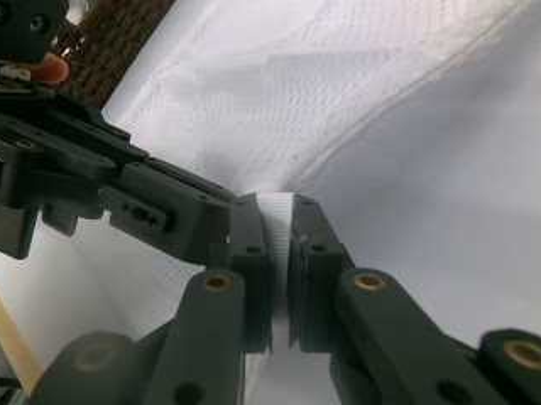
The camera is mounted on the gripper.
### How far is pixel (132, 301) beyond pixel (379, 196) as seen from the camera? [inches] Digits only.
1.8

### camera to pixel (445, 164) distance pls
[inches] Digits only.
6.4

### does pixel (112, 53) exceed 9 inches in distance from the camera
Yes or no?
Yes

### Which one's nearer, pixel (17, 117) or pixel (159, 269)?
pixel (17, 117)

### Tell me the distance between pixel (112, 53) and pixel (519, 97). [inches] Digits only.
14.2

